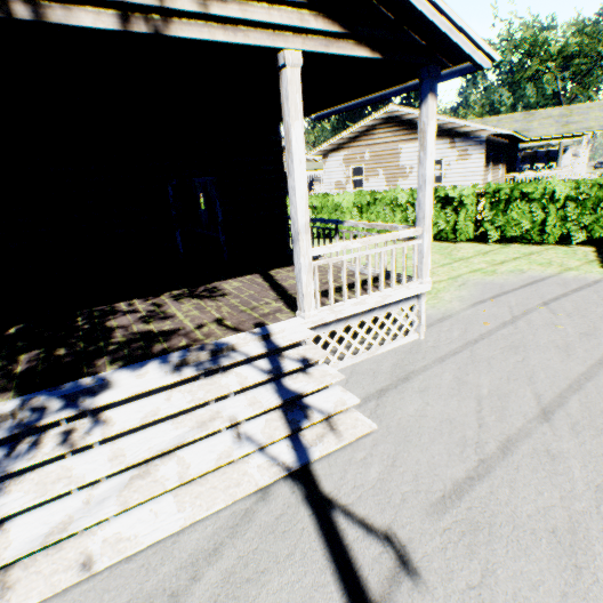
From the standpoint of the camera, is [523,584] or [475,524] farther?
[475,524]

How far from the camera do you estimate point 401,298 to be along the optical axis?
6.26m

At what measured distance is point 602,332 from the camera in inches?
264

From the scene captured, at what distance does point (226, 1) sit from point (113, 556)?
17.9ft

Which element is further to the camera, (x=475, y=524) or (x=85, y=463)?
(x=85, y=463)

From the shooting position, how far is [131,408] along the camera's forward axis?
401cm

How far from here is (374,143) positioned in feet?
76.8

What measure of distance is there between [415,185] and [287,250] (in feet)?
50.3

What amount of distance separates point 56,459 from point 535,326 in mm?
8158

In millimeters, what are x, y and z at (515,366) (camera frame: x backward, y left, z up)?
(-5829, -3356, -1017)

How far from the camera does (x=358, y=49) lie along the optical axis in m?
4.84

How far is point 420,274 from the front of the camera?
21.7ft

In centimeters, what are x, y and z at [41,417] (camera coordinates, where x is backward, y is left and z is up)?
(-360, 262, -117)

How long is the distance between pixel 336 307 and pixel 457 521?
3.20m

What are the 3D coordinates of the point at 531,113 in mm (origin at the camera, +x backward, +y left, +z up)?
(-30261, -18657, 15252)

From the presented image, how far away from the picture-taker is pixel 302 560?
3.08 m

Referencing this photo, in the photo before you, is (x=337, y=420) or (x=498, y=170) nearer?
(x=337, y=420)

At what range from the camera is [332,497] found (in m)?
3.67

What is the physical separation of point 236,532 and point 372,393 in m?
2.71

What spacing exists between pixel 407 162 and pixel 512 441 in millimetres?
21421

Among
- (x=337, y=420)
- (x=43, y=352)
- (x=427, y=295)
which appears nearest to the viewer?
(x=337, y=420)

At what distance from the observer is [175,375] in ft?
13.9

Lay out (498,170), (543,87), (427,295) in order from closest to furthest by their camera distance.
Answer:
(427,295)
(498,170)
(543,87)
